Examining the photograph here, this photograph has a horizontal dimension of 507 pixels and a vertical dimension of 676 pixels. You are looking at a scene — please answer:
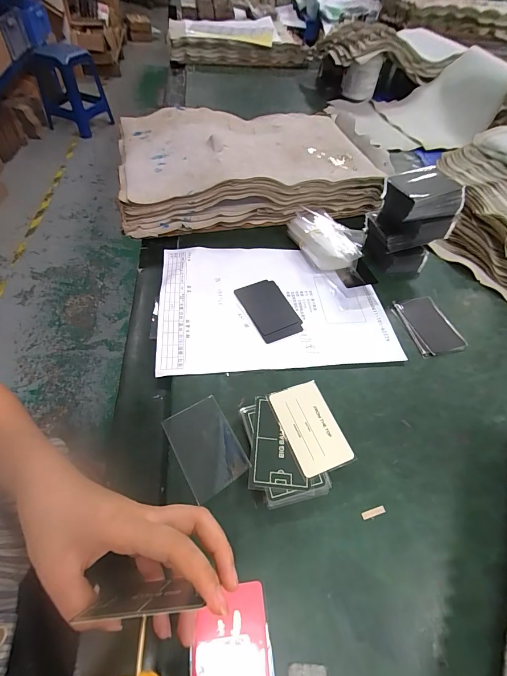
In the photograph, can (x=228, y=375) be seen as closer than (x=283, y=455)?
No

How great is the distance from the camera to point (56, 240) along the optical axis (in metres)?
1.611

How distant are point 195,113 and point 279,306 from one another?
410 millimetres

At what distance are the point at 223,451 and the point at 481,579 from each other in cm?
23.8

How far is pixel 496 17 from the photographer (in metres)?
1.079

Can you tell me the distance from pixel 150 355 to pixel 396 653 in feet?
1.106

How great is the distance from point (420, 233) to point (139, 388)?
0.400m

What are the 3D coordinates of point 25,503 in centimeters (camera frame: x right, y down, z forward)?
(-15.4, 11.1, 21.7)

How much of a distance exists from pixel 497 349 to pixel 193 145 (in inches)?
20.48

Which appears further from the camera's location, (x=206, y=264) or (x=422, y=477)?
(x=206, y=264)

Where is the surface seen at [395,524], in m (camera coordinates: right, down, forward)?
(0.125, 0.164, 0.284)

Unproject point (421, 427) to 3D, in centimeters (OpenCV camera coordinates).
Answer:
(17.8, 9.5, 33.9)

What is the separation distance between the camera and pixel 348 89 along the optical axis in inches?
36.92

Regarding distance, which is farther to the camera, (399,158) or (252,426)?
(399,158)

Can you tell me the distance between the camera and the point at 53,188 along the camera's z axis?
1952mm

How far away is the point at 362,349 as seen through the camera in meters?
0.391

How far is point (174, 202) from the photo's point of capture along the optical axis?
0.449 m

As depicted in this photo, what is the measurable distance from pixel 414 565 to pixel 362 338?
0.759 ft

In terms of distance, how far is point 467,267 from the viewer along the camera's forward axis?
1.642 ft

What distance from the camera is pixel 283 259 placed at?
47.6 centimetres

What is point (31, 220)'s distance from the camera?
1.698m

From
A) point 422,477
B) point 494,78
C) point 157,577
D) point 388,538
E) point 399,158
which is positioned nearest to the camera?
point 157,577

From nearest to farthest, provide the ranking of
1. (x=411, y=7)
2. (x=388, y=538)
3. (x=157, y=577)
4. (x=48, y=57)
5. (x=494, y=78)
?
(x=157, y=577)
(x=388, y=538)
(x=494, y=78)
(x=411, y=7)
(x=48, y=57)
